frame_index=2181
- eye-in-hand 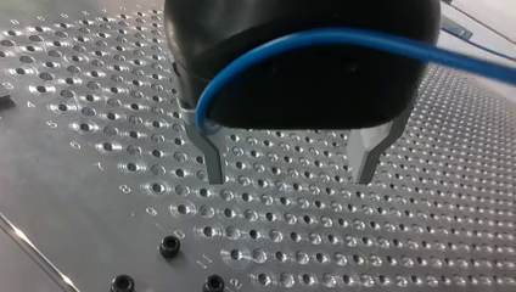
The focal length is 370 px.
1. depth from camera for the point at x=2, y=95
21.2 cm
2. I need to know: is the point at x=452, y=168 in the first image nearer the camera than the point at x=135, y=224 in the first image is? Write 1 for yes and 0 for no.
0
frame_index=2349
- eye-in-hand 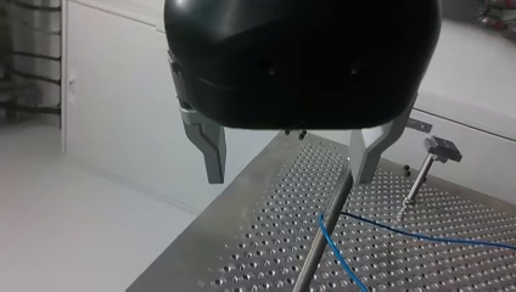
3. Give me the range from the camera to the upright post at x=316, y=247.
29.9 cm
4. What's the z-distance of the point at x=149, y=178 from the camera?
153.9 cm
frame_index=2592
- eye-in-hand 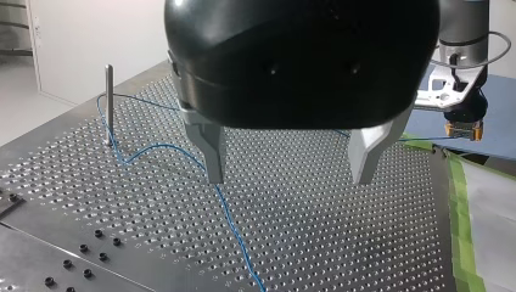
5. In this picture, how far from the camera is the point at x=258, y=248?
57.3 cm
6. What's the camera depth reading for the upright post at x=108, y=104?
65.3 cm
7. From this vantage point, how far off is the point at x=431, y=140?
102.2 cm
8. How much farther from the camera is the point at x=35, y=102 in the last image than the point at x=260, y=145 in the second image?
58.7 cm
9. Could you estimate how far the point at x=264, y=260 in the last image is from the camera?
55.6 cm
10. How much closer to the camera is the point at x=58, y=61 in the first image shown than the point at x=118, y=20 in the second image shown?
106.2 cm
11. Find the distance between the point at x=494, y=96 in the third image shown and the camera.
125.4 cm
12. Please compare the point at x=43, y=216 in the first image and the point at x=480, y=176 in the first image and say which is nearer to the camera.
the point at x=43, y=216 in the first image
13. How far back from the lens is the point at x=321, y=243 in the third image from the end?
23.7 cm
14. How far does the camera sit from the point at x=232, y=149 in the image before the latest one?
136.3 cm
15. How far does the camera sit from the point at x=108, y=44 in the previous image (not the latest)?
136.8 cm
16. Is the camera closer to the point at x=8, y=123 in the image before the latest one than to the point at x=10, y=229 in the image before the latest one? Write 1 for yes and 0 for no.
0
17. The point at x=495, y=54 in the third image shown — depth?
132.6 cm
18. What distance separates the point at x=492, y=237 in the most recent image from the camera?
73.3 cm
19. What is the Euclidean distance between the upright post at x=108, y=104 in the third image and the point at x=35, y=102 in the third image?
155.5 cm
